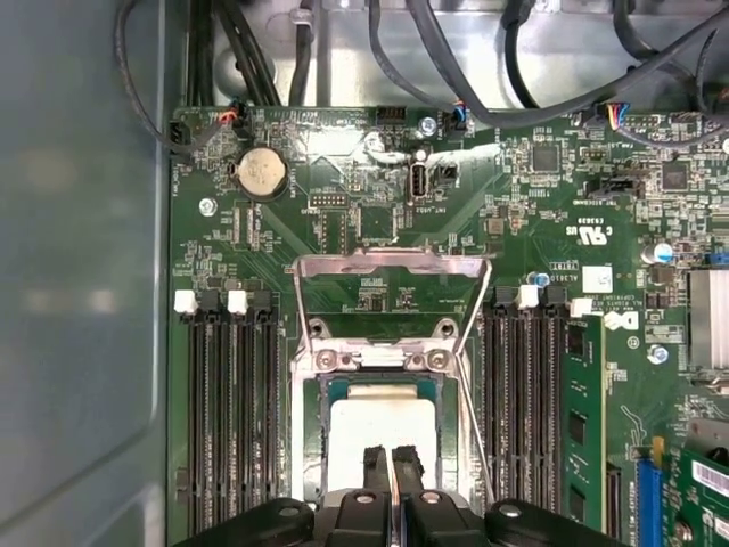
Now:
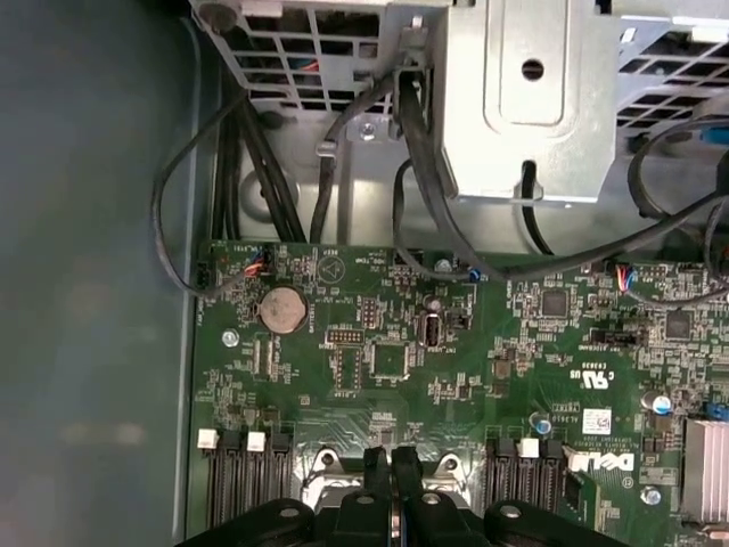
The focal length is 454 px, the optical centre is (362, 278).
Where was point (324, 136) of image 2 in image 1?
[298, 4]
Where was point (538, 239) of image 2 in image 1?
[524, 95]
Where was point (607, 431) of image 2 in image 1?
[609, 289]
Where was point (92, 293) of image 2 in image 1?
[45, 77]
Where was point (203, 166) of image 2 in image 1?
[174, 34]
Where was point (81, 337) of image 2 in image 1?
[32, 115]
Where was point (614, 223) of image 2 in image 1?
[602, 80]
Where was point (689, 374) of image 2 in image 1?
[689, 226]
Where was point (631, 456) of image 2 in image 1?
[635, 314]
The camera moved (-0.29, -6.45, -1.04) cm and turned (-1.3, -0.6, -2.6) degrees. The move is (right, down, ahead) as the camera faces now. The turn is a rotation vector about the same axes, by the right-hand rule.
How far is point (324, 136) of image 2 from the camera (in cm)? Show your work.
In image 1: (298, 4)
Lens distortion: small
Corrected for the turn = (298, 4) rotated by (1.3, 0.6, 2.6) degrees = (315, -12)
Parallax in y = -12 - 136 = -148 px
Pixels from centre = -12 - 278 = -290 px
Depth = (focal length * move down - pixels from centre * move ahead) / parallax = (454 * (-6.45) - (-290) * (-1.04)) / (-148) = (-2928.3 - 301.6) / (-148) = -3229.9 / (-148) = 21.8 cm
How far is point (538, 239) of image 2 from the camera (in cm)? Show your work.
In image 1: (524, 95)
Lens distortion: small
Corrected for the turn = (524, 95) rotated by (1.3, 0.6, 2.6) degrees = (539, 90)
Parallax in y = 90 - 239 = -149 px
Pixels from centre = 90 - 278 = -188 px
Depth = (focal length * move down - pixels from centre * move ahead) / parallax = (454 * (-6.45) - (-188) * (-1.04)) / (-149) = (-2928.3 - 195.52) / (-149) = -3123.82 / (-149) = 21.0 cm
